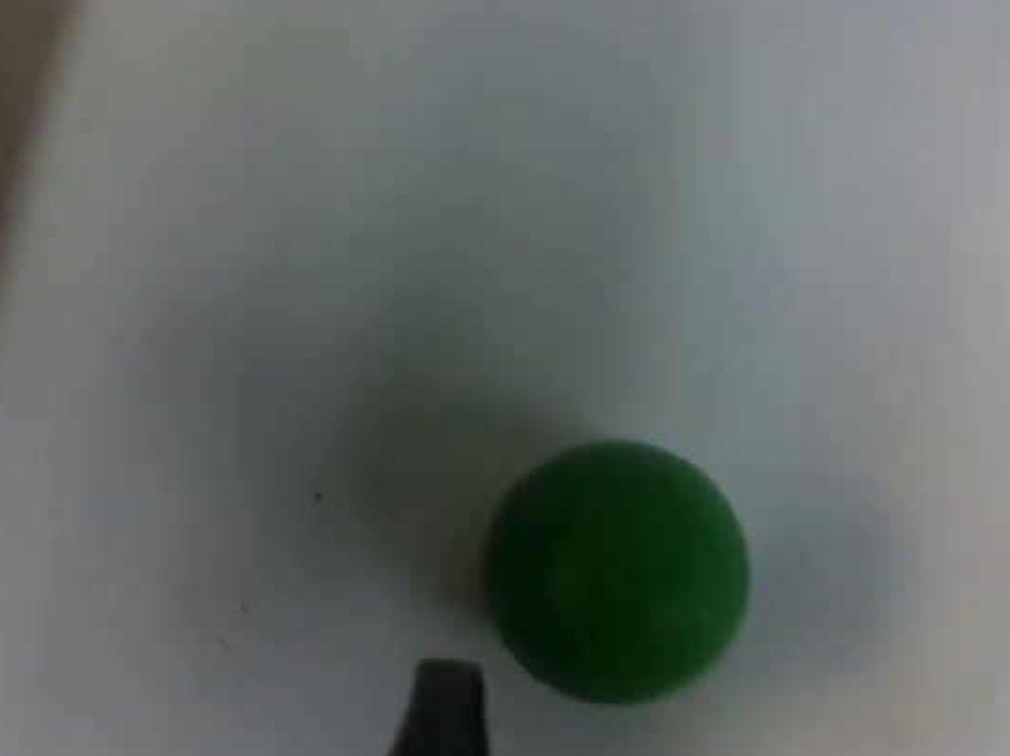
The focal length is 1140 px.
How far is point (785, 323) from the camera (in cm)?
21.8
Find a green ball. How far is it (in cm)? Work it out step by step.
Pixel: (616, 548)
Edge pixels: (485, 573), (748, 573)
Apparent size = 748 - 485 = 263 px
Real size ≈ 4.2 cm
Distance from the camera = focal length * real size / apparent size = 1140 * 4.2 / 263 = 18.2 cm
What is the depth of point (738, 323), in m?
0.218
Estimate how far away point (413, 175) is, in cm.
22.6
